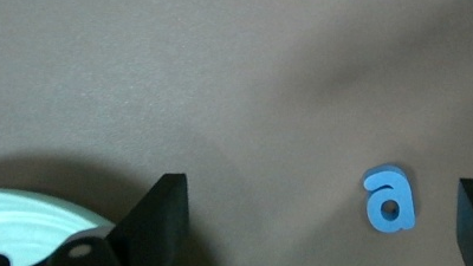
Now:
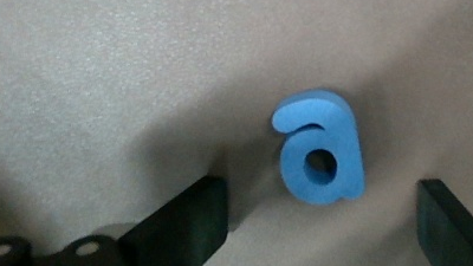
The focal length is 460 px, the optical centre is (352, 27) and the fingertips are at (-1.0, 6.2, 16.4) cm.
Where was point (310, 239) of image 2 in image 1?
[382, 253]
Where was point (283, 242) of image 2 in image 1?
[366, 255]
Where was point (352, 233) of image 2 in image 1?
[407, 249]
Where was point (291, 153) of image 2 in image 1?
[373, 202]
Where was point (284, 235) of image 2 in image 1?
[366, 251]
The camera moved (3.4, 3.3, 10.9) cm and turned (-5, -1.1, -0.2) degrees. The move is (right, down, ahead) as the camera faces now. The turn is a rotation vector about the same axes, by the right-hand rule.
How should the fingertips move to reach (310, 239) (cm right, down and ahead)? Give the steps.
Match in image 1: (382, 253)
Lens distortion: small
Without the rotation = (382, 253) rotated by (5, 1.1, 0.2) degrees = (389, 205)
Disparity in x = 389 - 310 = 79 px
Pixels from centre = 389 - 352 = 37 px
Depth = (focal length * move right - pixels from centre * move ahead) / disparity = (460 * 3.4 - 37 * 10.9) / 79 = (1564 - 403.3) / 79 = 1160.7 / 79 = 14.7 cm
Right of the camera = (x - centre x) * depth / focal length = (310 - 352) * 14.7 / 460 = -1.3 cm
Down from the camera = (y - centre y) * depth / focal length = (239 - 27) * 14.7 / 460 = 6.8 cm
From the fingertips = (right, down, depth) - fingertips = (-1.3, 6.8, 14.7) - (-1.0, 6.2, 16.4) = (-0.3, 0.6, -1.7) cm
Would closing now pinch that exact spot? yes
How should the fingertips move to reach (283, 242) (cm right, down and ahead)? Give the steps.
Match in image 1: (366, 255)
Lens distortion: small
Without the rotation = (366, 255) rotated by (5, 1.1, 0.2) degrees = (373, 207)
Disparity in x = 373 - 283 = 90 px
Pixels from centre = 373 - 352 = 21 px
Depth = (focal length * move right - pixels from centre * move ahead) / disparity = (460 * 3.4 - 21 * 10.9) / 90 = (1564 - 228.9) / 90 = 1335.1 / 90 = 14.8 cm
Right of the camera = (x - centre x) * depth / focal length = (283 - 352) * 14.8 / 460 = -2.2 cm
Down from the camera = (y - centre y) * depth / focal length = (242 - 27) * 14.8 / 460 = 6.9 cm
From the fingertips = (right, down, depth) - fingertips = (-2.2, 6.9, 14.8) - (-1.0, 6.2, 16.4) = (-1.2, 0.7, -1.6) cm
Would closing now pinch that exact spot? yes
